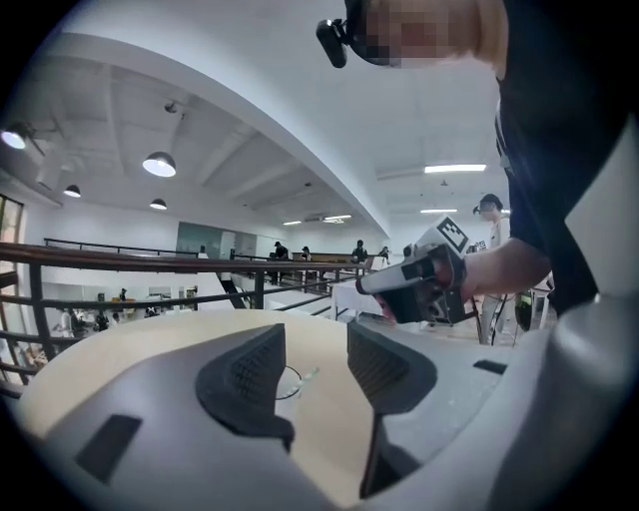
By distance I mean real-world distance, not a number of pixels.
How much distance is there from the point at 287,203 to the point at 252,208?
5.965 feet

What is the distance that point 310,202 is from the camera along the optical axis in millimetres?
5951

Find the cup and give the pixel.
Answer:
(290, 381)

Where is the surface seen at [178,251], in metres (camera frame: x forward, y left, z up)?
(4.452, 5.301, 0.117)

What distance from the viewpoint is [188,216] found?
4.45 meters

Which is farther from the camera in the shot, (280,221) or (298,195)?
(280,221)

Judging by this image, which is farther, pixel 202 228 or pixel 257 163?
pixel 202 228

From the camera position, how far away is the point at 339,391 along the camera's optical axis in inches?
10.40

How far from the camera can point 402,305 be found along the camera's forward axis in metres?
0.21

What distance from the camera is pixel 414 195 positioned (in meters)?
4.47

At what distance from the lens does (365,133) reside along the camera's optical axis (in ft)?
8.13

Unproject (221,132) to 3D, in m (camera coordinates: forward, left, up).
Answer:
(2.363, 2.104, 2.626)

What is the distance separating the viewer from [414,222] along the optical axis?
18.298 ft

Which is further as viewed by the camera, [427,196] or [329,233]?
[329,233]

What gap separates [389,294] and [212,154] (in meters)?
4.88

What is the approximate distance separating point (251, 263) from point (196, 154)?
4339 mm

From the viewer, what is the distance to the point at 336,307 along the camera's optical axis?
1.66 m

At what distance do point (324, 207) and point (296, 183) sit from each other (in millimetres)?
2000
